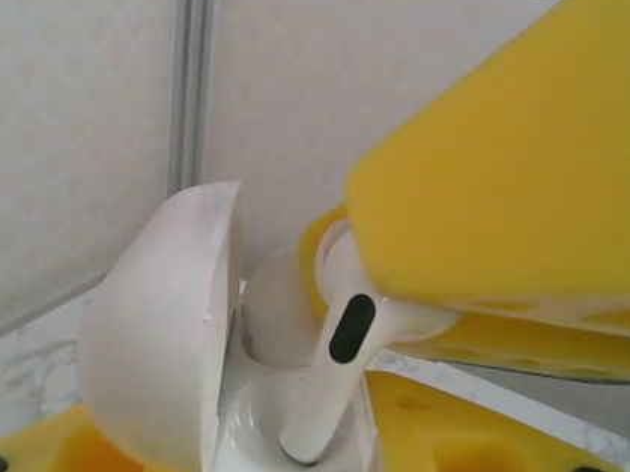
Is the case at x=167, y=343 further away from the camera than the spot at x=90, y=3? No
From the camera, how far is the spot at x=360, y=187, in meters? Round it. 0.06 meters
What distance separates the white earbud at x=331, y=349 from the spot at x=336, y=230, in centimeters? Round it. 2 centimeters
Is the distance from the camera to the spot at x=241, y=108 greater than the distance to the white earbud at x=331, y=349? Yes
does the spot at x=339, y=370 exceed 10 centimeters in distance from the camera No
